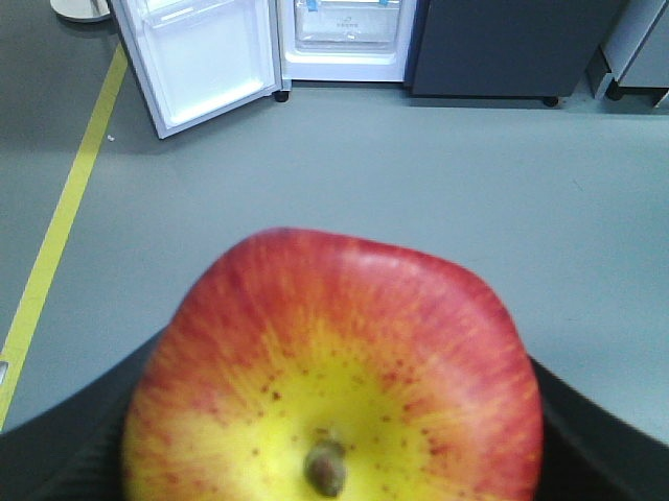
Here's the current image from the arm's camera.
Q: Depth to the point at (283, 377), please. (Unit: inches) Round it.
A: That's 3in.
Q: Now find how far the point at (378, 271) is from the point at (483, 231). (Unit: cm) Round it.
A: ~127cm
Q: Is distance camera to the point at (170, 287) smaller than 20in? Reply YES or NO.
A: NO
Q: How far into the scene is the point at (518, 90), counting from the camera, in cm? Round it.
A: Maybe 151cm.
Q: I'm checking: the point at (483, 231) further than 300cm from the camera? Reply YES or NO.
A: NO
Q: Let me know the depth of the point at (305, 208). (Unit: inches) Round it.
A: 53in from the camera.
